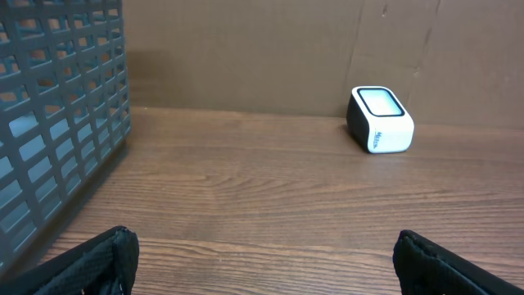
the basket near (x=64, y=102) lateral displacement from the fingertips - Left 195 millimeters
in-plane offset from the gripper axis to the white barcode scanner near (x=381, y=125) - Right 207 millimeters; down 97 millimeters
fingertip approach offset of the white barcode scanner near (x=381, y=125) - 363 millimeters
